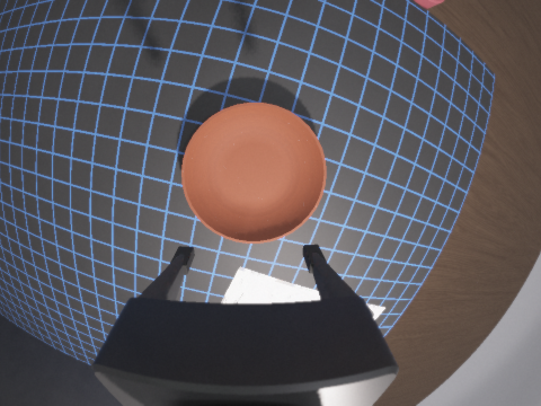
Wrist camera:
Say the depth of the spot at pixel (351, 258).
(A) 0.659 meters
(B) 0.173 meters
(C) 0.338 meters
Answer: C
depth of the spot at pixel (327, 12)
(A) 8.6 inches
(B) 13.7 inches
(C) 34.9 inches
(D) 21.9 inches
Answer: A
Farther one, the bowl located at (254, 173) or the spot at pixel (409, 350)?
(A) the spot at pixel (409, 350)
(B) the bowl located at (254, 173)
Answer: A
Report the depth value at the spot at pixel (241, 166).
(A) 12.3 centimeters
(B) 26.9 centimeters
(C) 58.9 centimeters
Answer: B
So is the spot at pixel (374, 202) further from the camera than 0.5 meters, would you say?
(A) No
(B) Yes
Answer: A
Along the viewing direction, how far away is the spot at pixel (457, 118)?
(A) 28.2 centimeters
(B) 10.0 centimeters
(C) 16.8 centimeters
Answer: A
